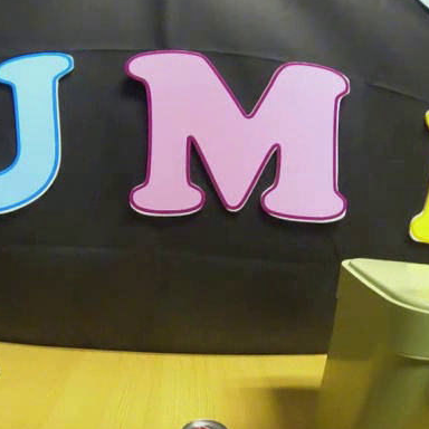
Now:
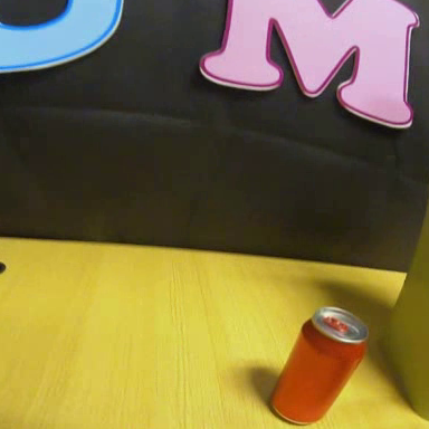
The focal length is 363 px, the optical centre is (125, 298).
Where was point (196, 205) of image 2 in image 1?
[149, 317]
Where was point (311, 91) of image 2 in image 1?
[233, 206]
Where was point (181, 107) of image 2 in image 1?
[121, 239]
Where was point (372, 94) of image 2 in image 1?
[298, 192]
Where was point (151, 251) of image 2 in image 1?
[119, 355]
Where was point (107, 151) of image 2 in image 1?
[70, 277]
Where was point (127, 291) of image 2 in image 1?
[87, 393]
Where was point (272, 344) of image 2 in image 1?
out of view
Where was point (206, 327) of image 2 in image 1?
[140, 425]
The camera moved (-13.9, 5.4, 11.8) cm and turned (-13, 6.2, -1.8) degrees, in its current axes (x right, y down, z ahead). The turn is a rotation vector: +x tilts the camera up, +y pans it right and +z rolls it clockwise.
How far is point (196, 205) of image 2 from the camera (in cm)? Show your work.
In image 1: (149, 317)
Lens distortion: too large to triangulate
Estimated depth ≈ 54.8 cm
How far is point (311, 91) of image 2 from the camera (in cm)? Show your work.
In image 1: (233, 206)
Lens distortion: too large to triangulate
Estimated depth ≈ 37.8 cm
